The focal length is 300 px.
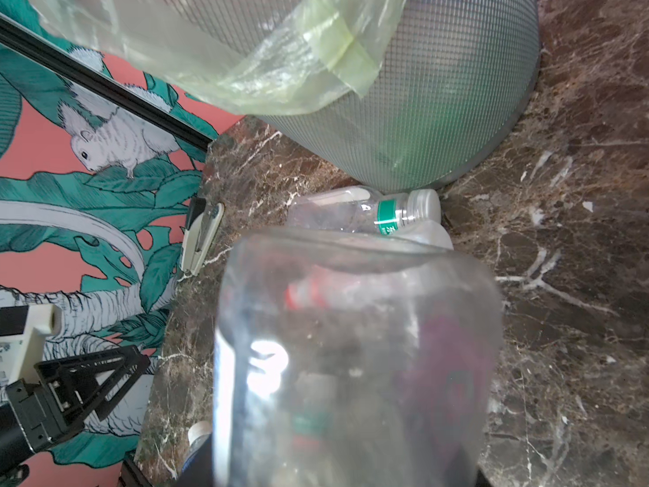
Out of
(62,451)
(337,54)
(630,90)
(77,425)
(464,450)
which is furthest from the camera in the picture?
(62,451)

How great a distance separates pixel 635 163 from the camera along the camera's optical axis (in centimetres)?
19.6

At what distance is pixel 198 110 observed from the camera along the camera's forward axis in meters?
0.746

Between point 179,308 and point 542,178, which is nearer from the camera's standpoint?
point 542,178

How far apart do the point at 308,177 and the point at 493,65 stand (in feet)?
0.921

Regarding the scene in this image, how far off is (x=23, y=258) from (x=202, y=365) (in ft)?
1.307

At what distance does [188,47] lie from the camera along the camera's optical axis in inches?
5.71

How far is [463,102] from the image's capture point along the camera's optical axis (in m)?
0.222

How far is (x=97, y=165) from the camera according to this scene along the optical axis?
0.671 m

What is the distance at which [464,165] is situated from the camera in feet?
0.875

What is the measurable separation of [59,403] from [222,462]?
347mm

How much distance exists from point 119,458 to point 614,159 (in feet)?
3.015

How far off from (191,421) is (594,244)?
575 mm

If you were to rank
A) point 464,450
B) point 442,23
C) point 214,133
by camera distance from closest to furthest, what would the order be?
1. point 464,450
2. point 442,23
3. point 214,133

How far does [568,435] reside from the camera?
0.594 feet

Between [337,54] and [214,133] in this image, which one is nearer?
[337,54]

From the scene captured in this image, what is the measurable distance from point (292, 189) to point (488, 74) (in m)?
0.308

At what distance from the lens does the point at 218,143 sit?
0.761 m

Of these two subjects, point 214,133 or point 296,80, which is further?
point 214,133

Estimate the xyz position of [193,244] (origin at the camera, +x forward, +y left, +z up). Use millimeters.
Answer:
(615, 270, -3)

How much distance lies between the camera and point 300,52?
0.147m

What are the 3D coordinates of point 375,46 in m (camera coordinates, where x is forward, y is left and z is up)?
(0.151, -0.026, 0.093)

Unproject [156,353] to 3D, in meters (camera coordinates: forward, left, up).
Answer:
(0.710, 0.401, -0.246)
